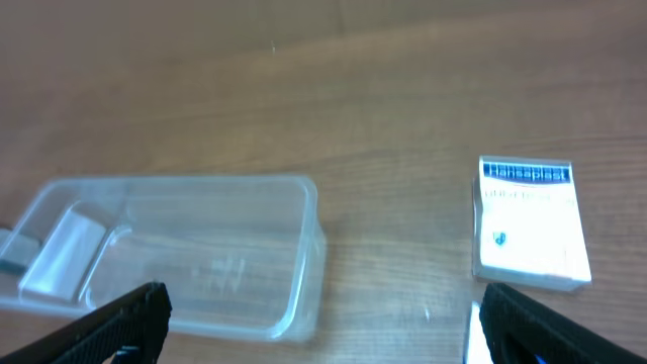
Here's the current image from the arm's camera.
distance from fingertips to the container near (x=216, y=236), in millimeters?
324
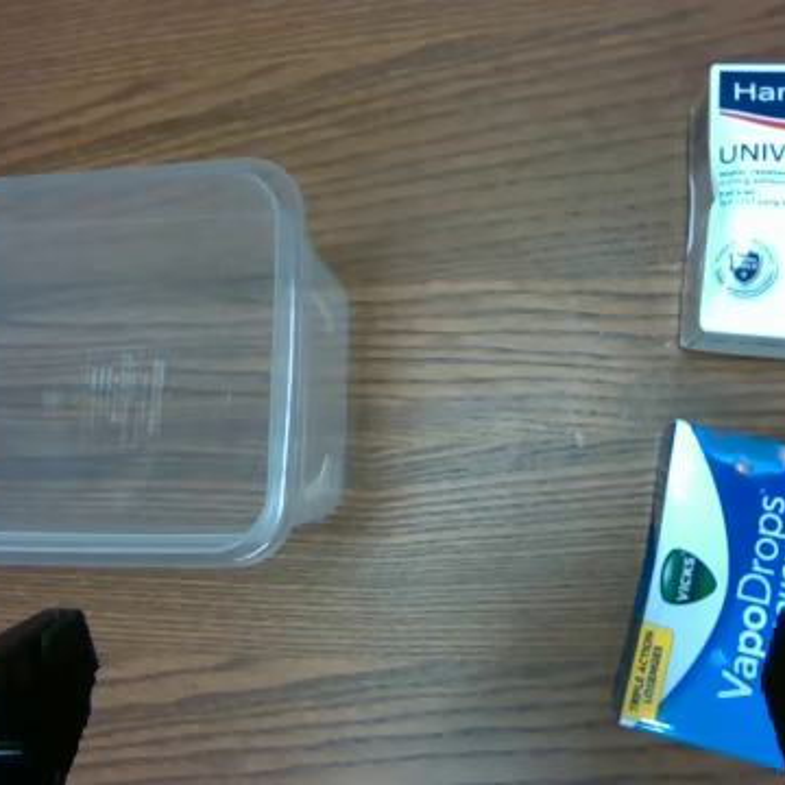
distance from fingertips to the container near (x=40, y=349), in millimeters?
323
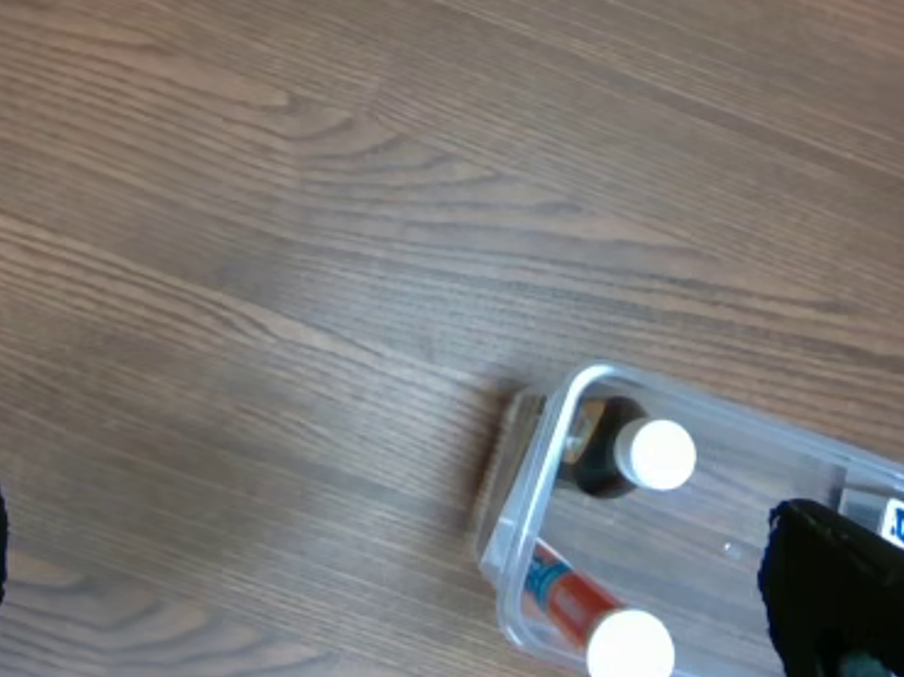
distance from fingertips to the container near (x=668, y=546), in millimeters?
423
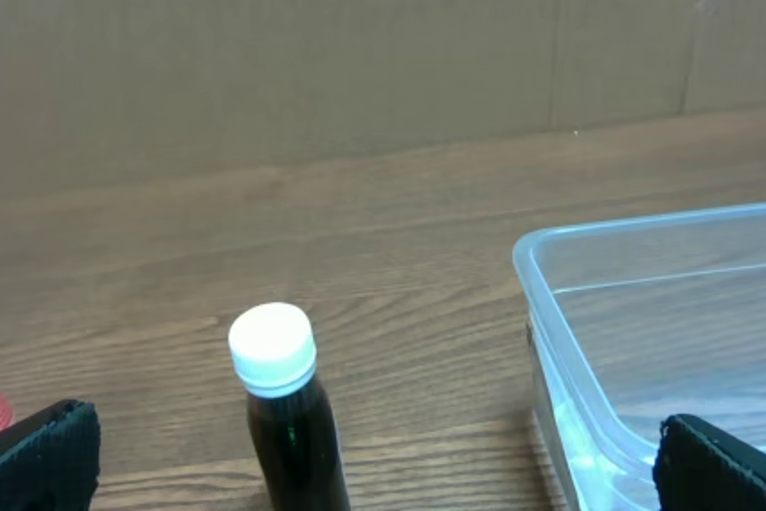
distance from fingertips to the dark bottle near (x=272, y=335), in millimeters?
118
